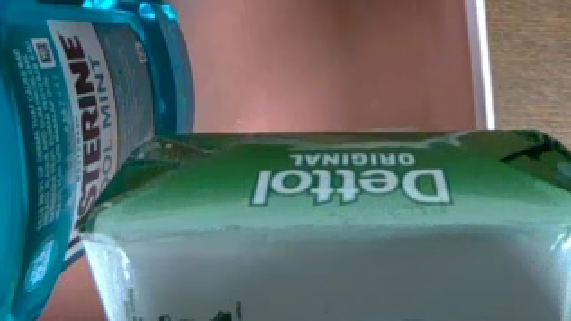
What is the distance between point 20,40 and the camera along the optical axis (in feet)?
0.38

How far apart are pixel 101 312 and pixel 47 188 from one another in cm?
14.7

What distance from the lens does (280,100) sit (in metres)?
0.23

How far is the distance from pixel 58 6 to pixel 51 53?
2.3 cm

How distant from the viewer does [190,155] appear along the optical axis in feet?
0.24

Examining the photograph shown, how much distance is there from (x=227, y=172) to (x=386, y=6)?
0.546ft

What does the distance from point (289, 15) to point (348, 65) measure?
29mm

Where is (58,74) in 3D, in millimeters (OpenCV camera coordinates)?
(-46, -18, 127)

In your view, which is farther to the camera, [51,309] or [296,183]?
[51,309]

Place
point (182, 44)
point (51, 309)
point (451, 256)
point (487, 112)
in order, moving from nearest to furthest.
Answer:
point (451, 256) → point (487, 112) → point (182, 44) → point (51, 309)

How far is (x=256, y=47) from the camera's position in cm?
22.6

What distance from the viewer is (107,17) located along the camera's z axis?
167 mm

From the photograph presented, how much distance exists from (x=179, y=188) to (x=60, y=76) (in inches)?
2.96

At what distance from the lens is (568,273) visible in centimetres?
5.7

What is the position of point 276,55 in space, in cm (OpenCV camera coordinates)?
(-0.3, -4.0, 22.5)

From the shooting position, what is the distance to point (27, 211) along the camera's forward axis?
115mm

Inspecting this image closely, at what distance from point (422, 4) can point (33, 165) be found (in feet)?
0.50

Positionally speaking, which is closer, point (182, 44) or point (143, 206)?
point (143, 206)

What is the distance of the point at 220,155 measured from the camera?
0.07 meters

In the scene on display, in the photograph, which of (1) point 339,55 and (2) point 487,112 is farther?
(1) point 339,55

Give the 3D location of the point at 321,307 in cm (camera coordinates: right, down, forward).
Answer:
(0.4, 1.5, 6.1)

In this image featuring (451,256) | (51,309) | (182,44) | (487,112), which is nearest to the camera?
(451,256)

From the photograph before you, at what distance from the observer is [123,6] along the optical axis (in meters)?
0.19
